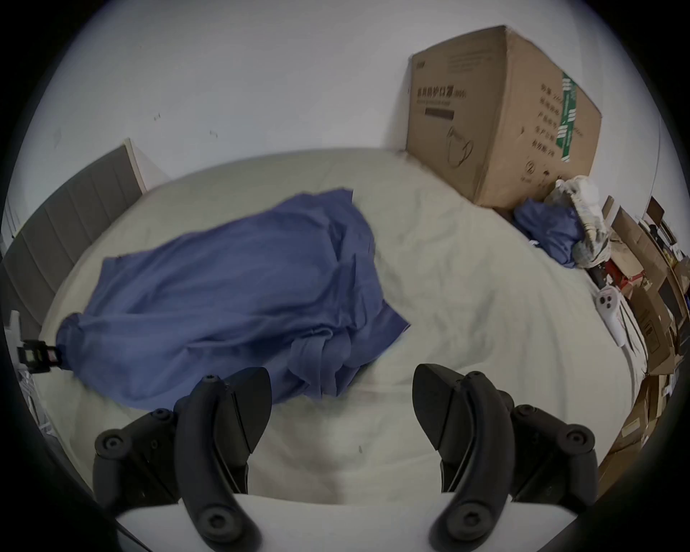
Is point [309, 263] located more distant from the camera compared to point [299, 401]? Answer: yes
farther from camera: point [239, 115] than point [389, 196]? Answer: yes
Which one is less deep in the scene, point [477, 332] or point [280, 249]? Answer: point [477, 332]
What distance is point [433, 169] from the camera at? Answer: 615 mm
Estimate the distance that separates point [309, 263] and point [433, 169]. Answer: 622 mm
